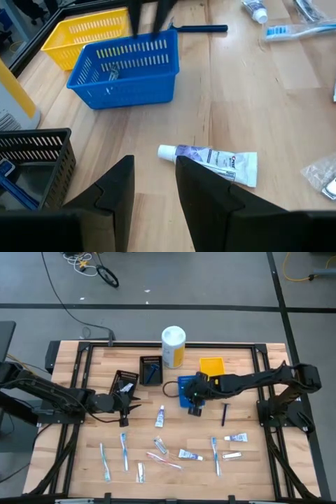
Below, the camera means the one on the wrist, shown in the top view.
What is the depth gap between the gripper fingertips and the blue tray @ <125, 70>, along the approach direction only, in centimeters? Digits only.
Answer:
30.5
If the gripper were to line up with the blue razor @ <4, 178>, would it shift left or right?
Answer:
left
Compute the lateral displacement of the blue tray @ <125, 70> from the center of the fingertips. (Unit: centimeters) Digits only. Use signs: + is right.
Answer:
-2.8
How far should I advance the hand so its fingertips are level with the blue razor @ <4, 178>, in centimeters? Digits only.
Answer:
14.5
